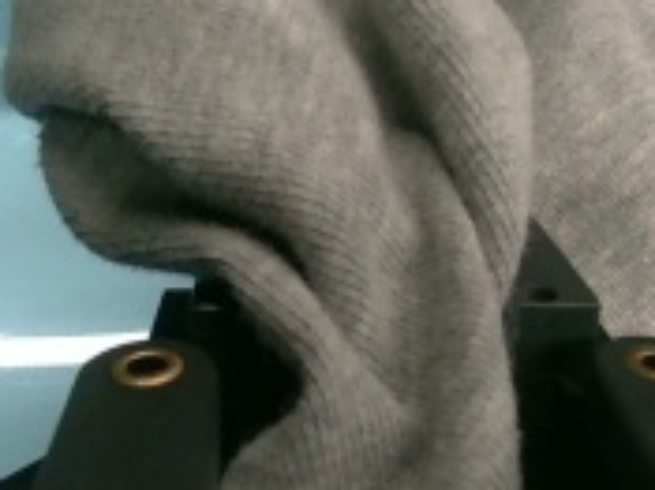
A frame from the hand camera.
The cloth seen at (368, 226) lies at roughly 9 cm from the camera.
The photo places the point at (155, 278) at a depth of 23 cm.
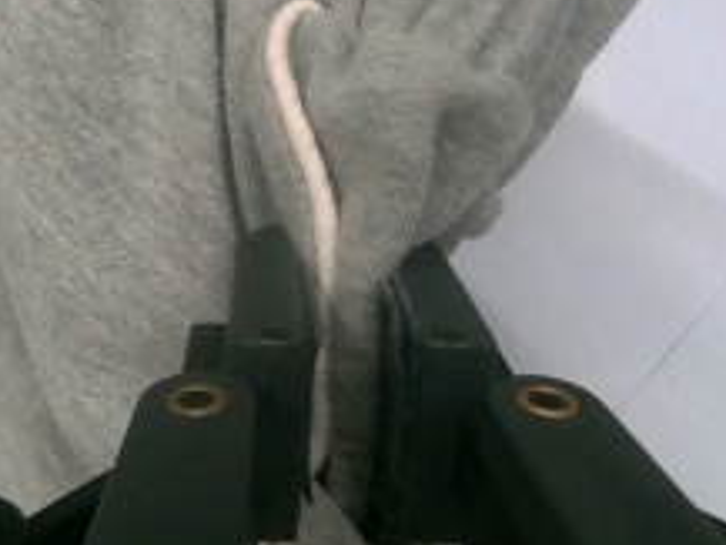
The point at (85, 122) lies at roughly 9 cm from the camera.
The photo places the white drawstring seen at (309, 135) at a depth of 9 cm.
